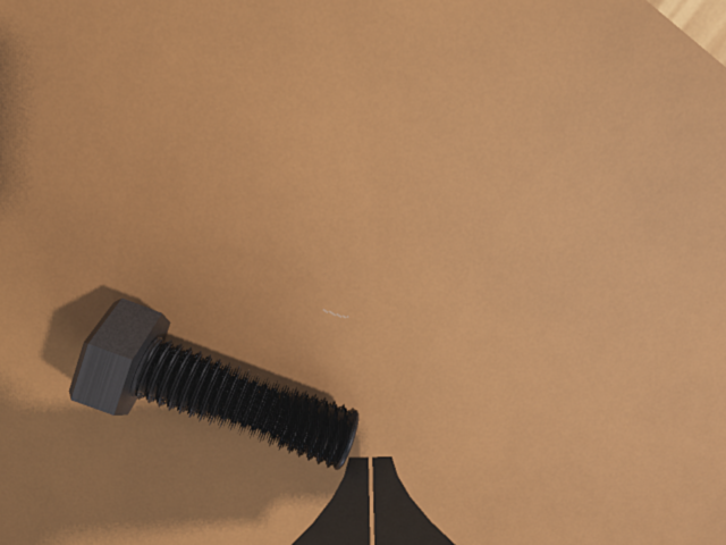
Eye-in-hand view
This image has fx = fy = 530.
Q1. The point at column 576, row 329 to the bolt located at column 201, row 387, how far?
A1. 7.3 cm

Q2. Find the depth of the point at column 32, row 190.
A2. 9.8 cm

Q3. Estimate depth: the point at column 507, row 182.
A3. 9.9 cm

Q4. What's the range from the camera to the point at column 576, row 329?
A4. 10.6 cm

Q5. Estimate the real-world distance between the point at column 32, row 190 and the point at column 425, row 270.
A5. 7.5 cm

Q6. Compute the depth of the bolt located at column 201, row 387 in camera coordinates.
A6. 9.4 cm

